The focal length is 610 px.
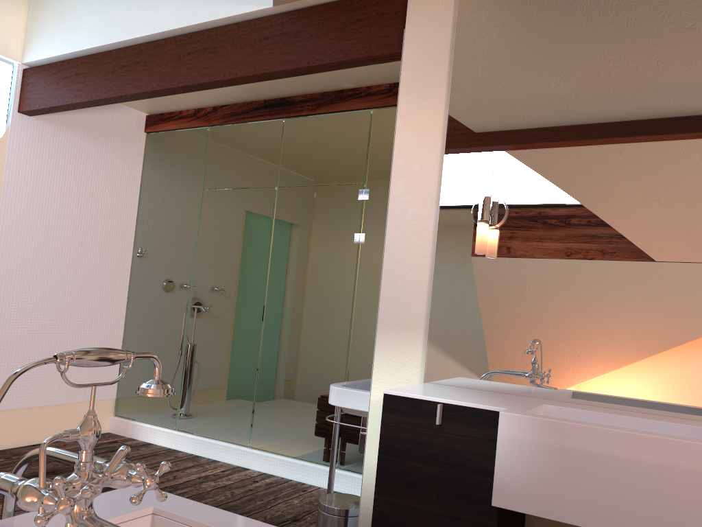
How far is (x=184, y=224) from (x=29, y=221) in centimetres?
102

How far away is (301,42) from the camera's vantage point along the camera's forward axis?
286 centimetres

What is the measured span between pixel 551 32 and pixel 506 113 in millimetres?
329

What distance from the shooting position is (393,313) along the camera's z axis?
2.44m

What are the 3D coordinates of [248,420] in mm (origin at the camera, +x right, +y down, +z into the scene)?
(-690, 895, 4089)

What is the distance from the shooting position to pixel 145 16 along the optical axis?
341 cm

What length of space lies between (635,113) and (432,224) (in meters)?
0.80

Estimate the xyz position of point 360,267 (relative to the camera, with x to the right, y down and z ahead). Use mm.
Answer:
(61, -126, 3737)

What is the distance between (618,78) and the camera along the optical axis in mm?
2100

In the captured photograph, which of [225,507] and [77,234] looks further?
[77,234]

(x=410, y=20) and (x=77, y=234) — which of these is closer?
(x=410, y=20)

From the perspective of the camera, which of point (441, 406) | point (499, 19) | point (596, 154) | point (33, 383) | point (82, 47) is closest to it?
point (441, 406)

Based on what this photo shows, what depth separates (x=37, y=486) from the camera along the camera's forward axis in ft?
2.98

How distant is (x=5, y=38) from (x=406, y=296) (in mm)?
3262

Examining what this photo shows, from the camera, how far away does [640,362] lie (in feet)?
6.47

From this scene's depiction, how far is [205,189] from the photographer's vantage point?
14.6 feet

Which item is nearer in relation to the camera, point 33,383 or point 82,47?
point 82,47

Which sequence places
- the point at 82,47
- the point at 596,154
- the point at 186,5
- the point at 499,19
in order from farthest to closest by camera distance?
the point at 82,47 > the point at 186,5 > the point at 499,19 > the point at 596,154

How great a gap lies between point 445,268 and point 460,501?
2.84 feet

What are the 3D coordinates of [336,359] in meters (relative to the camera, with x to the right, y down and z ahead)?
(-0.09, 0.44, 3.78)

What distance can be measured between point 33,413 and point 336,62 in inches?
125

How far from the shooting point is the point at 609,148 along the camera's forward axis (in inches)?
82.0

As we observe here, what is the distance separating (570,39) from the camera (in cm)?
220
